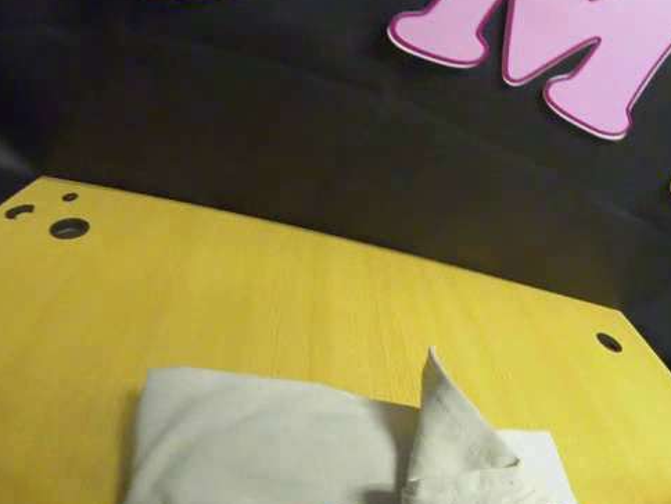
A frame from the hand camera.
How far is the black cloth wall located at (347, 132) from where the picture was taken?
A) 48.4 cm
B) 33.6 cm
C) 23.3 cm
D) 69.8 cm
A) 48.4 cm
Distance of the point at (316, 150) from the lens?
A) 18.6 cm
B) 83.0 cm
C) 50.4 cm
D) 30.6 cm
C) 50.4 cm
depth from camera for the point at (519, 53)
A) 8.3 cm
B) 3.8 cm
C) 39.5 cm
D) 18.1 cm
C) 39.5 cm
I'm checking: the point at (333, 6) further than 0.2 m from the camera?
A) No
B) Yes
B) Yes
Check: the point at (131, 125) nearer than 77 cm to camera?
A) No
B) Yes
B) Yes
